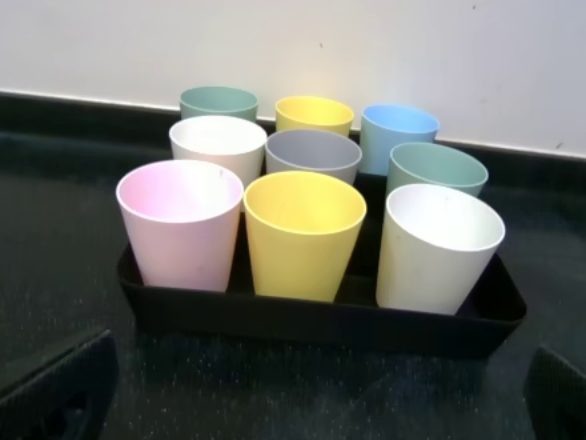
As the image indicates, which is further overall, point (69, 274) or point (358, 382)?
point (69, 274)

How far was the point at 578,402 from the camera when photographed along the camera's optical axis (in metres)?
0.070

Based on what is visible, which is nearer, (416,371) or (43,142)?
(416,371)

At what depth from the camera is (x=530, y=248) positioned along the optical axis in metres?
0.408

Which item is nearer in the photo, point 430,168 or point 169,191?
point 169,191

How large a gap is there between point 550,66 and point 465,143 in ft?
0.361

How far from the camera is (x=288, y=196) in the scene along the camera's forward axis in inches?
11.35

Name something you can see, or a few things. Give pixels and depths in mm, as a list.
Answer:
- black tray [322, 320]: 268 mm

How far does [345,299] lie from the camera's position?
324 mm

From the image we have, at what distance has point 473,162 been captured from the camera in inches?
13.59

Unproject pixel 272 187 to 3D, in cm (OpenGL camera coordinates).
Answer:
(-1.3, 2.1, -28.1)

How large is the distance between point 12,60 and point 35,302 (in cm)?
31.6

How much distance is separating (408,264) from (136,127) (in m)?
0.363

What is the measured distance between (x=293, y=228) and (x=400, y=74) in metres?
0.246

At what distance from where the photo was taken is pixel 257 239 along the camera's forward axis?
25.6 centimetres

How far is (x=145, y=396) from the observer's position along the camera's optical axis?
24.2 centimetres

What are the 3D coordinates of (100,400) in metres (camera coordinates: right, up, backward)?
(-0.044, -0.041, -0.097)

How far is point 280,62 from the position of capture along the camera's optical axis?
0.452m
